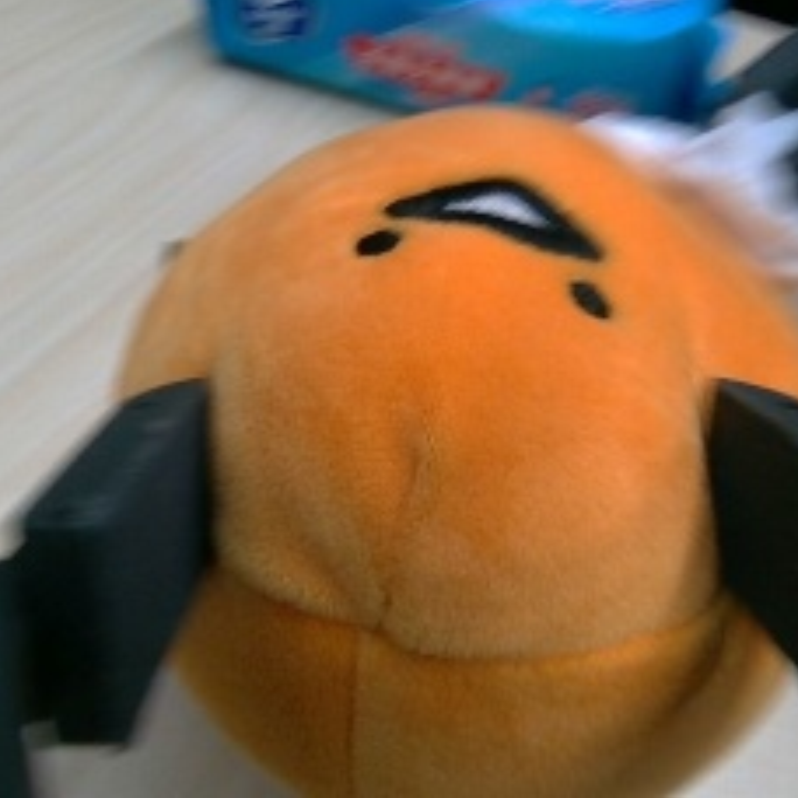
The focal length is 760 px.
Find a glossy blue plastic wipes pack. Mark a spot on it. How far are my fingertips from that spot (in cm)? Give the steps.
Where the fingertips would meet: pixel (453, 428), depth ~ 11.4 cm
Glossy blue plastic wipes pack: pixel (575, 36), depth ~ 26.3 cm
Ahead = object depth - fingertip depth = 26.3 - 11.4 = 14.9 cm
Right of the fingertips ~ 5.5 cm
Down from the fingertips ~ -12.6 cm
Total distance = sqrt(ahead**2 + right**2 + down**2) = sqrt(14.9**2 + 5.5**2 + (-12.6)**2) = 20.3 cm
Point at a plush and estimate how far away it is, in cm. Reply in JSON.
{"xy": [467, 306], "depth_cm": 8.3}
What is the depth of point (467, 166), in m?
0.105
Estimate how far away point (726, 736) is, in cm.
8.9
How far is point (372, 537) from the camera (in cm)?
7.8
